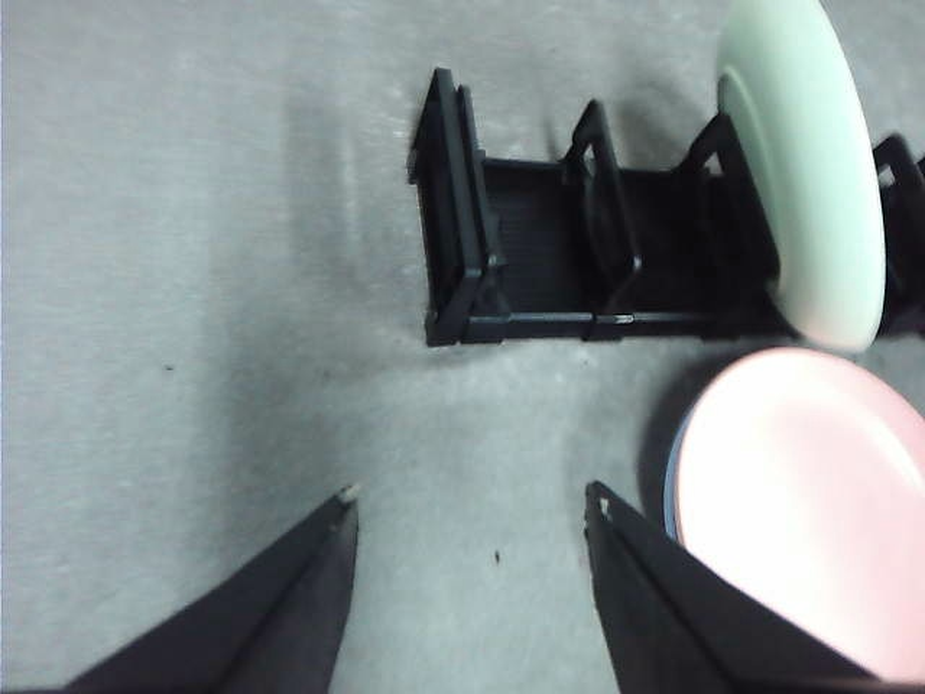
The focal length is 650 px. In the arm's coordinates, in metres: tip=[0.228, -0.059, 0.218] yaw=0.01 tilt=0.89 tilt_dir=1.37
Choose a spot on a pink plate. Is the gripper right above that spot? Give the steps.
Pink plate: pixel (801, 492)
Going straight down, the gripper lands at: (364, 624)
Error right in the image: about 0.241 m
Error up in the image: about 0.076 m
Image right, in the arm's axes = (cos(yaw), sin(yaw)) = (cos(0.01), sin(0.01)) = (1.000, 0.010)
Image up, in the arm's axes = (-sin(yaw), cos(yaw)) = (-0.010, 1.000)
Move = error right * image right + error up * image up = 0.241 * (1.000, 0.010) + 0.076 * (-0.010, 1.000) = (0.240, 0.078) m
Target = tip + move = (0.228, -0.059) + (0.240, 0.078) = (0.468, 0.019) m
Length of the move = sqrt(0.240^2 + 0.078^2) = 0.252 m
Lined up (within 0.02 m)? 0.252 >= 0.02, so no
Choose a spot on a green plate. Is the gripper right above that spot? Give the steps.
Green plate: pixel (810, 159)
Going straight down, the gripper lands at: (364, 624)
Error right in the image: about 0.153 m
Error up in the image: about 0.164 m
Image right, in the arm's axes = (cos(yaw), sin(yaw)) = (cos(0.01), sin(0.01)) = (1.000, 0.010)
Image up, in the arm's axes = (-sin(yaw), cos(yaw)) = (-0.010, 1.000)
Move = error right * image right + error up * image up = 0.153 * (1.000, 0.010) + 0.164 * (-0.010, 1.000) = (0.151, 0.166) m
Target = tip + move = (0.228, -0.059) + (0.151, 0.166) = (0.379, 0.107) m
Length of the move = sqrt(0.151^2 + 0.166^2) = 0.224 m
Lined up (within 0.02 m)? 0.224 >= 0.02, so no
